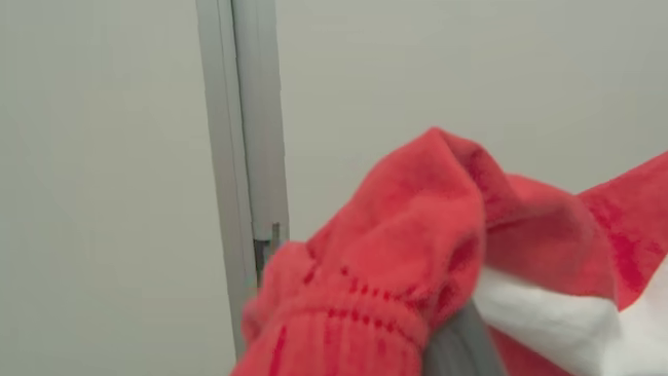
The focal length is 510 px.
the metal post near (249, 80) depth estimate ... 19 inches
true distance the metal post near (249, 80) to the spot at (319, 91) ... 3 inches
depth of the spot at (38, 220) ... 17 inches
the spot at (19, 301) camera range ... 17 inches
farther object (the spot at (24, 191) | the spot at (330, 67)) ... The spot at (330, 67)
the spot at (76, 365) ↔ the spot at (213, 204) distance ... 7 inches
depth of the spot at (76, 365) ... 18 inches
